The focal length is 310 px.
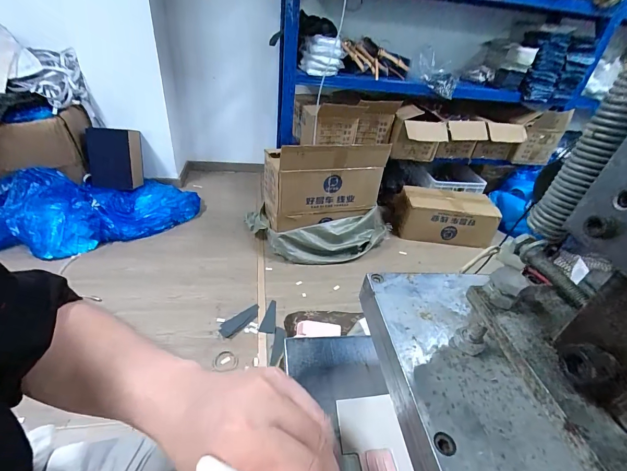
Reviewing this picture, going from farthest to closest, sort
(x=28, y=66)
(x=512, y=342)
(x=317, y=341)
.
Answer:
(x=28, y=66) → (x=317, y=341) → (x=512, y=342)

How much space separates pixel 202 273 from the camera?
1.568 meters

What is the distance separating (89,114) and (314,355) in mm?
2119

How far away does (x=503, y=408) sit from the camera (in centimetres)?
20.0

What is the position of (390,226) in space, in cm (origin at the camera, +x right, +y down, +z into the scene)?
(44.8, -5.0, 183.5)

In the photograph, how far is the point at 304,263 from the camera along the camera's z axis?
170.1 centimetres

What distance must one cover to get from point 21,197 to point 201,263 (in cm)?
91.5

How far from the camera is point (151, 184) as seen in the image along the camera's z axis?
2.008 m

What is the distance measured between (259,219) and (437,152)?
115.8 cm

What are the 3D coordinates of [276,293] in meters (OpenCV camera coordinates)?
(-0.181, 0.286, 1.549)

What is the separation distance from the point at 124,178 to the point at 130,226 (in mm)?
624

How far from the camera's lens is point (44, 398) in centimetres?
30.2

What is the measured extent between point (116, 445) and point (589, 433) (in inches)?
18.17

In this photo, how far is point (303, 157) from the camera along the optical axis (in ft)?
4.676

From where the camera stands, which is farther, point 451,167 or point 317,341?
point 451,167

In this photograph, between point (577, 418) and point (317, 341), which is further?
point (317, 341)

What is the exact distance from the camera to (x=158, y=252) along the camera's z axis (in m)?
1.624

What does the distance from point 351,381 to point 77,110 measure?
2.168 meters

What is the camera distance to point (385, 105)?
175.0 cm

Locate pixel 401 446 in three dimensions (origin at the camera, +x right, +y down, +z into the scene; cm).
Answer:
(7.1, 17.0, 25.4)

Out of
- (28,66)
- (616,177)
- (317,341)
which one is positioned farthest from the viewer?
(28,66)

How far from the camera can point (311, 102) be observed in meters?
2.009

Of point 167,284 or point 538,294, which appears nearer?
point 538,294
